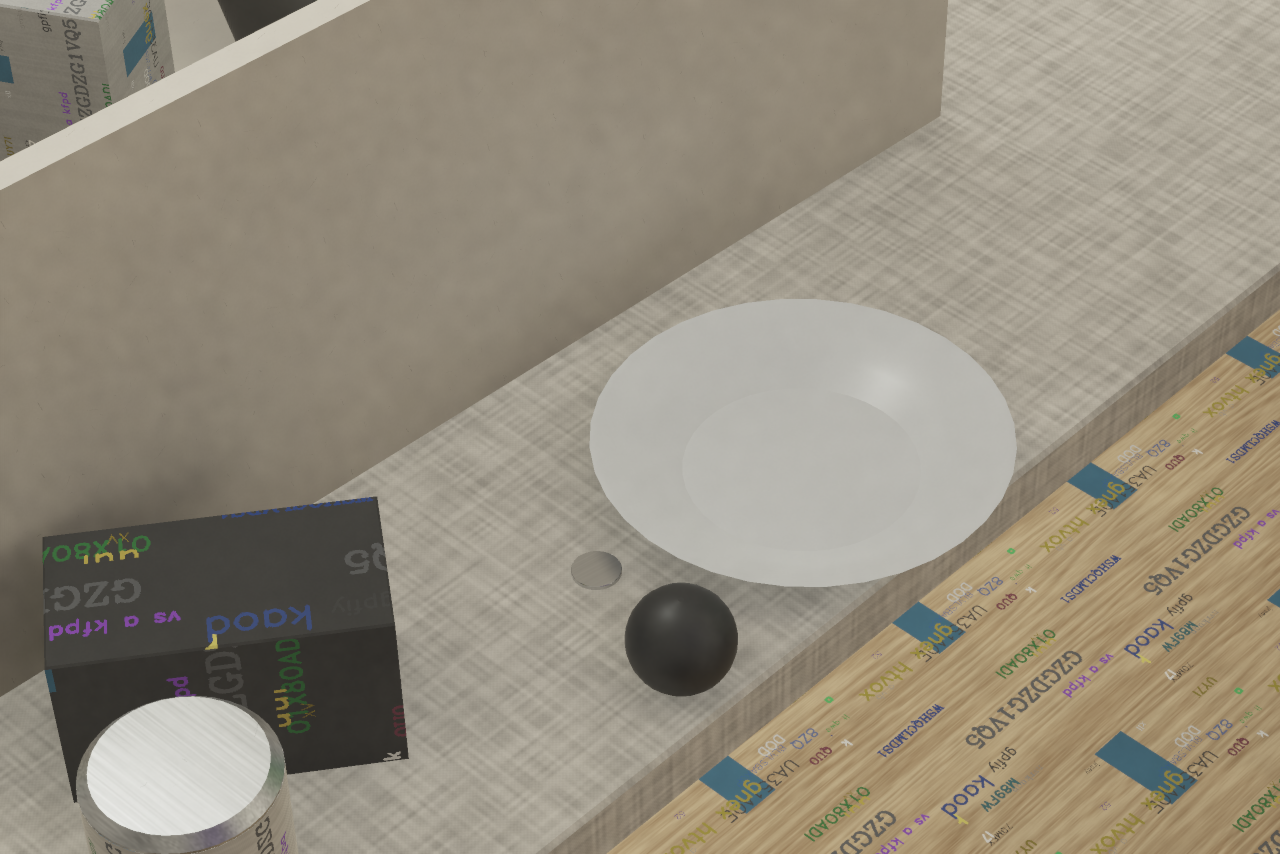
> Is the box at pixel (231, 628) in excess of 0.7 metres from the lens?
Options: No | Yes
Yes
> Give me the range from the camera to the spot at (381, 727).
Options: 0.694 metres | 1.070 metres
1.070 metres
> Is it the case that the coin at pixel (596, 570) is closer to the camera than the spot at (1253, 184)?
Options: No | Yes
Yes
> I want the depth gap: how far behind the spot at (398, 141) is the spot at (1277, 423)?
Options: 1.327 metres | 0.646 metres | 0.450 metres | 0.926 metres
1.327 metres
